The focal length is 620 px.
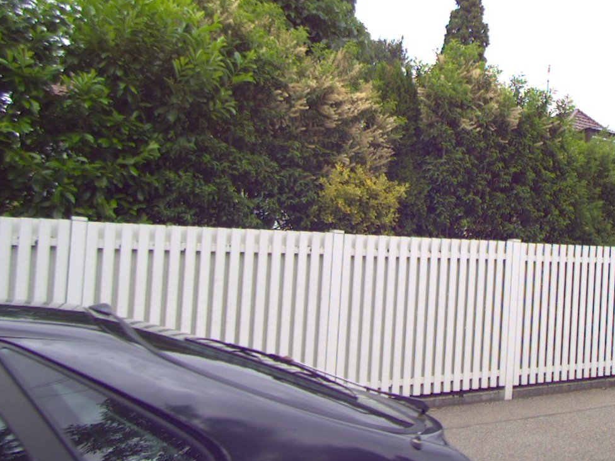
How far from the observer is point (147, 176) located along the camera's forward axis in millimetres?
5341

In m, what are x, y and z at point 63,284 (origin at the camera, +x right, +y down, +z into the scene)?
(-1.78, 0.39, 4.81)

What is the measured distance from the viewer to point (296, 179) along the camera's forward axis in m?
5.82

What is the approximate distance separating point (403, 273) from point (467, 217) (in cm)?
124

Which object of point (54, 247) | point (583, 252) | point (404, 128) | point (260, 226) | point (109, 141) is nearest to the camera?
point (54, 247)

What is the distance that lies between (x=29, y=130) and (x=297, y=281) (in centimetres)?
240

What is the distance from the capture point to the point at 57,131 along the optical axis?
6154 millimetres

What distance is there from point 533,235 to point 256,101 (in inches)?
137

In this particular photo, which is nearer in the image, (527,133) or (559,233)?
(527,133)

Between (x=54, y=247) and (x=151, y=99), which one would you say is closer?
(x=54, y=247)

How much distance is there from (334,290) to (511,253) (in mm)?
2152

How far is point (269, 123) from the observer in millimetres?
5754

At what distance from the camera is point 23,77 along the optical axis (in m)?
4.91

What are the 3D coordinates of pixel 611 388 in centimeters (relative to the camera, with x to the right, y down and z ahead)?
(353, 176, 676)

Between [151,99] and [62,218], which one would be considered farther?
[151,99]

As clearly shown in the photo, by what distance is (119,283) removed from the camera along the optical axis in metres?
5.00

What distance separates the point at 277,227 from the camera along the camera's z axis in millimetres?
5548

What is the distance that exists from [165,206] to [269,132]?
1.16 metres

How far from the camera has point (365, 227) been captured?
6.09m

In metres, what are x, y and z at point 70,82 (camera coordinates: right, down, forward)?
(-1.73, -1.05, 4.92)

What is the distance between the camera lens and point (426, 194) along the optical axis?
21.1 ft

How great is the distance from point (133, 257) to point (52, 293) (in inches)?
24.1

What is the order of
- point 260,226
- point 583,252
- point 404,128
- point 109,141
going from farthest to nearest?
point 583,252 > point 404,128 > point 260,226 > point 109,141
